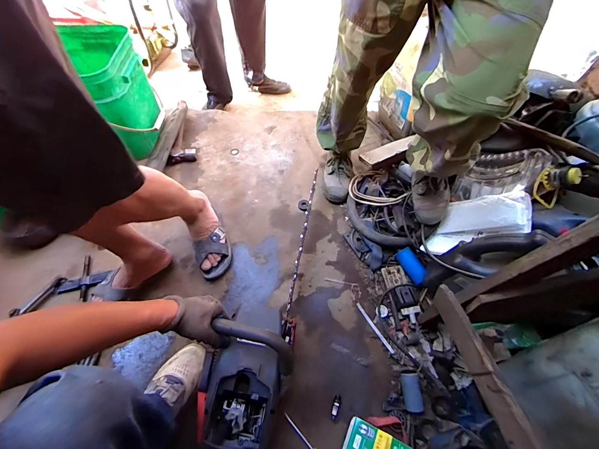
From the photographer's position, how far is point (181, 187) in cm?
62.5

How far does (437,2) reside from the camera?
47.6cm

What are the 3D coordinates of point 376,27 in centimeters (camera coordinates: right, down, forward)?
(14.1, -35.9, 53.2)

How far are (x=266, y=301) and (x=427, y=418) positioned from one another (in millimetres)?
422

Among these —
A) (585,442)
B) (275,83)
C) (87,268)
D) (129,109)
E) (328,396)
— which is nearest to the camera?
(585,442)

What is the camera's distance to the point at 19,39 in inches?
9.69

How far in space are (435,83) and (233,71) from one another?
119.9 centimetres

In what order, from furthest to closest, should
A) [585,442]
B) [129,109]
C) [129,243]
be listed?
1. [129,109]
2. [129,243]
3. [585,442]

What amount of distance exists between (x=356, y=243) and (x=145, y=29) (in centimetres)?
154.2

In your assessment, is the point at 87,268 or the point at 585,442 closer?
the point at 585,442

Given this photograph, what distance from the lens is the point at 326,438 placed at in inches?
22.39

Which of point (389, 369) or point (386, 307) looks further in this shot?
point (386, 307)

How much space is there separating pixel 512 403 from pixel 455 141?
0.39 m

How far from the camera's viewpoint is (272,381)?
0.49 m

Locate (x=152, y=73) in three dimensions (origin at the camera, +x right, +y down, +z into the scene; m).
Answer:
(-0.769, -0.791, 1.526)

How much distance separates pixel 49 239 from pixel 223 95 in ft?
2.78

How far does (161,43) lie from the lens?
1521 mm

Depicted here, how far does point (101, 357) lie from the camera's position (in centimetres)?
65.4

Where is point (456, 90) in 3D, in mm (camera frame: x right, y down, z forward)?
(233, -199, 435)

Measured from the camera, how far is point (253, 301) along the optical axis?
74.9cm

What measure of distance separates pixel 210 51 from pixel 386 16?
0.79 metres

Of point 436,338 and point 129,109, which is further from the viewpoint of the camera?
point 129,109

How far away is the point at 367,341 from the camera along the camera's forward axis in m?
0.69
